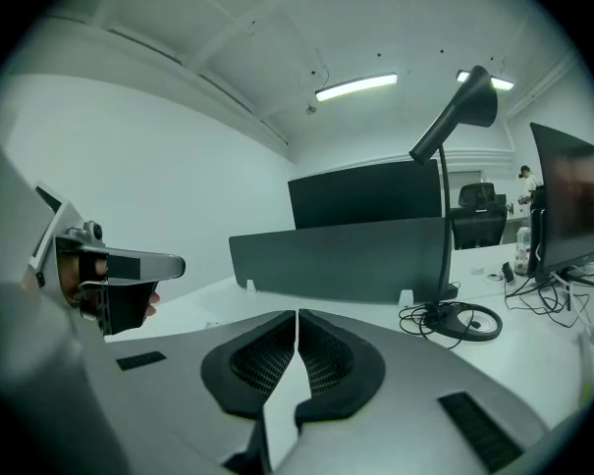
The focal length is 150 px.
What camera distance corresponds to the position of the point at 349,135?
8.796 feet

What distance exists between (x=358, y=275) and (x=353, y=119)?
3.558m

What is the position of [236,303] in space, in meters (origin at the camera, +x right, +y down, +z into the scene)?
(-0.234, 0.255, 0.521)

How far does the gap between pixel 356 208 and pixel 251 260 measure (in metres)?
0.466

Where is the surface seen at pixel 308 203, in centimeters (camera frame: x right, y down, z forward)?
(4.9, -14.2, 60.8)

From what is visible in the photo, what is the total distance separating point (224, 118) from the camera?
162.6 centimetres

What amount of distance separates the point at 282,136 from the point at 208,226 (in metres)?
2.934

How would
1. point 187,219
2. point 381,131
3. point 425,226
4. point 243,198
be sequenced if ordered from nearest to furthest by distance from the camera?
point 425,226, point 187,219, point 243,198, point 381,131

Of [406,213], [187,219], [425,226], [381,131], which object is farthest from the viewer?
[381,131]

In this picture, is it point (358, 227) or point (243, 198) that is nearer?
point (358, 227)

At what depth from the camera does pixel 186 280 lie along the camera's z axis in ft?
3.689

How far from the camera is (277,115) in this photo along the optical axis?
8.480 feet

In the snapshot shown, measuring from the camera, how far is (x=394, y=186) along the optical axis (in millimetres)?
465

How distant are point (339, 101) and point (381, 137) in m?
1.099

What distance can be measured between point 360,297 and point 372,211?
0.312 meters

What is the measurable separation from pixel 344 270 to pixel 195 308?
0.569 meters

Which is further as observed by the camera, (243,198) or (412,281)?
(243,198)

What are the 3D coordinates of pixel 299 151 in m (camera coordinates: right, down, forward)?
(0.065, -2.077, 3.282)

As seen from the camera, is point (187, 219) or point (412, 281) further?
point (187, 219)

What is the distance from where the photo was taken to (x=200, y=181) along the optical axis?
134.3 centimetres

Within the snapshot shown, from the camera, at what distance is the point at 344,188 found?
1.764ft

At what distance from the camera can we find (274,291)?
0.587 meters

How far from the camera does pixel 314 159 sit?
3144mm
